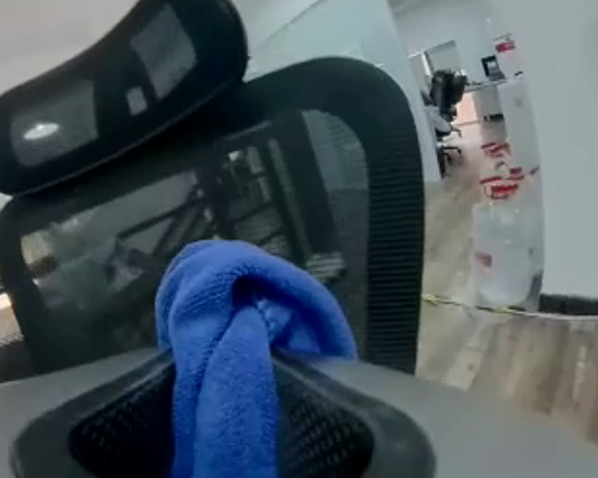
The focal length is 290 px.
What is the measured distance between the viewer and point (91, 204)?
0.268m

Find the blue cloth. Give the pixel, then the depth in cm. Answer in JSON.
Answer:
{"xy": [235, 374], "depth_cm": 8.1}

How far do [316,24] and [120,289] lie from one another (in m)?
3.939

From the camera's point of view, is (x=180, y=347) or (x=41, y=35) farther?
(x=41, y=35)

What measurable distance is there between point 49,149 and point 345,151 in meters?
0.320

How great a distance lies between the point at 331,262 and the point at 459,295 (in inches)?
57.57

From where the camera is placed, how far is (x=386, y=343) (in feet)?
0.776

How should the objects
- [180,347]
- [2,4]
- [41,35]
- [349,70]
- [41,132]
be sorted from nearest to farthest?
[180,347] < [349,70] < [41,132] < [2,4] < [41,35]

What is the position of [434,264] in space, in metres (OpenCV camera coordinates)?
(0.826, 0.159, 1.796)

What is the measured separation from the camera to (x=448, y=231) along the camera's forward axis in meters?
2.101

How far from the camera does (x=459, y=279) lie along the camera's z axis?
1567 mm

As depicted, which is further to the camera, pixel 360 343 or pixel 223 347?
pixel 360 343

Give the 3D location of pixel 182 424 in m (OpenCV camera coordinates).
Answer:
(-0.034, 0.061, 0.082)

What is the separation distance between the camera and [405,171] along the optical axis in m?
0.204

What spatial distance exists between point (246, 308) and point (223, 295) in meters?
0.010

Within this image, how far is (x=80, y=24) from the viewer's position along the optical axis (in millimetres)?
2737

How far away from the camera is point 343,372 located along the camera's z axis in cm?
8.3

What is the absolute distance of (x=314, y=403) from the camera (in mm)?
75
